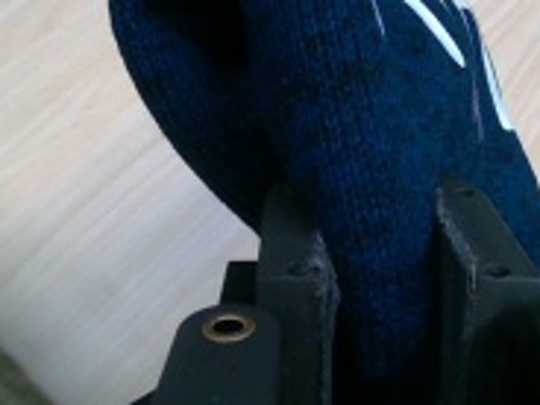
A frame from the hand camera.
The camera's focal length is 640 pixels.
What's the z-distance of the spot at <30, 30> from the camera in m? Reply in plain English.

That's 0.439 metres.

I want to know how far the spot at <24, 382> is from the camera. Answer in m. Reply in plain English.

About 0.326 metres.

Would the spot at <206, 42> be farther from the viewpoint than the spot at <77, 271>? (Y/N)

N

The spot at <341, 265> and the spot at <195, 80>: which one is nearer to the camera? Reply in plain English.

It looks like the spot at <341, 265> is nearer.

What distance is there between the spot at <30, 30> and the spot at <206, 42> in m? Reply in plain English.

Straight line: 0.368 metres.

Depth of the spot at <192, 115> from the viewer in m? Reply in plain English.

It's roughly 0.113 metres from the lens.

